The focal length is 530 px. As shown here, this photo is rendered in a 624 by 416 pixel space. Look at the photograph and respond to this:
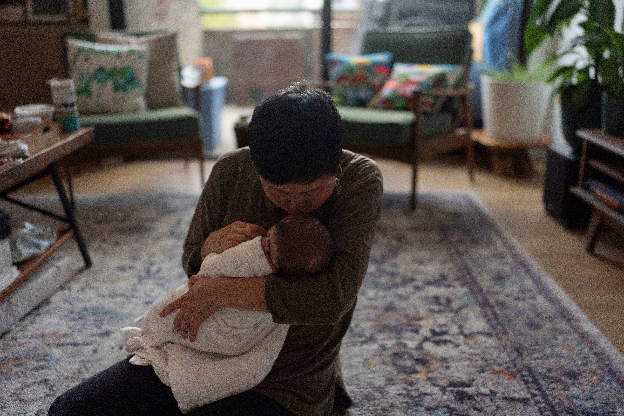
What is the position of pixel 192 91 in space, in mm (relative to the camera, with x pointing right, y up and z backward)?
(-838, 815, -3676)

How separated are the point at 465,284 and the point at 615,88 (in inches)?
46.3

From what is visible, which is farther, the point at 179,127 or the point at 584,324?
the point at 179,127

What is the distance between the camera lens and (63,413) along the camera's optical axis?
3.61ft

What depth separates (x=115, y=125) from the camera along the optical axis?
117 inches

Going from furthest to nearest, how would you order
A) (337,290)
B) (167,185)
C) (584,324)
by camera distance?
(167,185)
(584,324)
(337,290)

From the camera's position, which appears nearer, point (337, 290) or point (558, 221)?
point (337, 290)

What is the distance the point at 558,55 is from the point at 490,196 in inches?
38.8

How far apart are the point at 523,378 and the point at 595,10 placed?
1.92 meters

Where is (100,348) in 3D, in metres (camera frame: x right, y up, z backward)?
(-0.71, -0.47, -1.76)

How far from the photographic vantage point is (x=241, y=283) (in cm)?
107

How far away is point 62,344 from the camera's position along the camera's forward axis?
1.78m

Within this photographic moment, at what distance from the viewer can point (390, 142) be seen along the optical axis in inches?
117

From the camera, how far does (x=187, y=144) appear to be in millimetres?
3143

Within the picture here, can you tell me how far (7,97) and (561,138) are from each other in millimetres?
4348

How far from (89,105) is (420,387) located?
2.61 m

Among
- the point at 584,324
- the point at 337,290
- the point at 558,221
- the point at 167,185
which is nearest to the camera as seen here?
the point at 337,290

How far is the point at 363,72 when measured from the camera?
11.5 ft

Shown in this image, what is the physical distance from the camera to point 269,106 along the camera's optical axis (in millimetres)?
971

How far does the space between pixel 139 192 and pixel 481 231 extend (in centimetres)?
213

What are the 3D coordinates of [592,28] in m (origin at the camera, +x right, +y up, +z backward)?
(1.37, 0.88, -2.57)

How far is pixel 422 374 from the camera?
1636 millimetres

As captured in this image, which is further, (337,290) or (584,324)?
(584,324)
